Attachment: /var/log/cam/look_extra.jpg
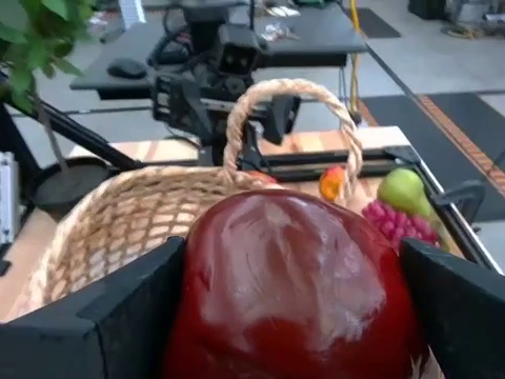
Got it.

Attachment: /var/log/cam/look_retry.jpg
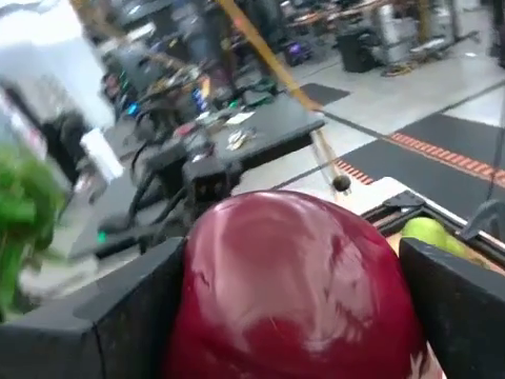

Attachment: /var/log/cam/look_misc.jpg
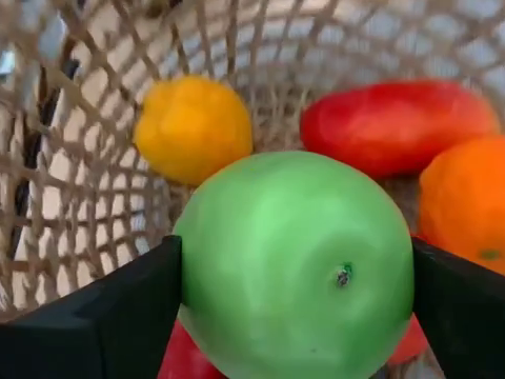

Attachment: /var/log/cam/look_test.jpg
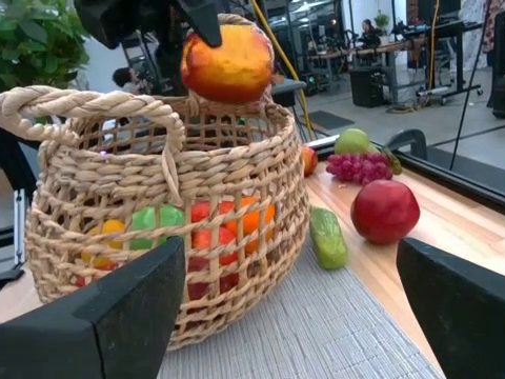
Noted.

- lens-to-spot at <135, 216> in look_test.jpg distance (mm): 252
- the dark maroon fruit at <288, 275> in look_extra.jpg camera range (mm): 79
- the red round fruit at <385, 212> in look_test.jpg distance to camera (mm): 396
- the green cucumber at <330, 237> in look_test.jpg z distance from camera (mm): 400
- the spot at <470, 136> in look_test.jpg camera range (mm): 3118
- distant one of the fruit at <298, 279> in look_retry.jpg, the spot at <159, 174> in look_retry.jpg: spot at <159, 174> in look_retry.jpg
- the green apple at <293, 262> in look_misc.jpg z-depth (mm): 80
